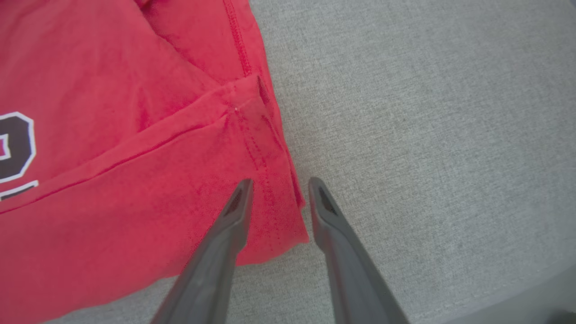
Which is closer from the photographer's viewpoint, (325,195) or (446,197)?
(325,195)

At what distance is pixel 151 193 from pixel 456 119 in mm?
182

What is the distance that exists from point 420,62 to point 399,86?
22 millimetres

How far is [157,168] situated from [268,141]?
6.5cm

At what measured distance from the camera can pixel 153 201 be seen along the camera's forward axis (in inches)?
4.91

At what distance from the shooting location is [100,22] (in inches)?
5.62

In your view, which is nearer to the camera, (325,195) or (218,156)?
(325,195)

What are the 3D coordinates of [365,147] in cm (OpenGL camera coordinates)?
(4.3, 1.8, -12.7)

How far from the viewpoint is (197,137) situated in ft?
0.41

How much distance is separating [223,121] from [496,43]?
180 mm

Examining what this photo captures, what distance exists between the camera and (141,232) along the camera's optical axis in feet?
0.41

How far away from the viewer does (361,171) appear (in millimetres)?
125

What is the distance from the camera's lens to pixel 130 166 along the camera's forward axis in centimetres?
12.3

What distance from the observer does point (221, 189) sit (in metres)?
0.13

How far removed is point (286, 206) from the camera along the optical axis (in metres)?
0.13

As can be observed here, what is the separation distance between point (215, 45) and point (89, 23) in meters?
0.09

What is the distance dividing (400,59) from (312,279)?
0.14m

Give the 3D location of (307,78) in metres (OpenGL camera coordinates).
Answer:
(0.011, 0.061, -0.133)

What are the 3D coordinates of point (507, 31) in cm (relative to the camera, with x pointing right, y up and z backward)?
(14.5, 9.9, -13.8)

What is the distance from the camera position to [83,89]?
0.14 m

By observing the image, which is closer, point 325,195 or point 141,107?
point 325,195
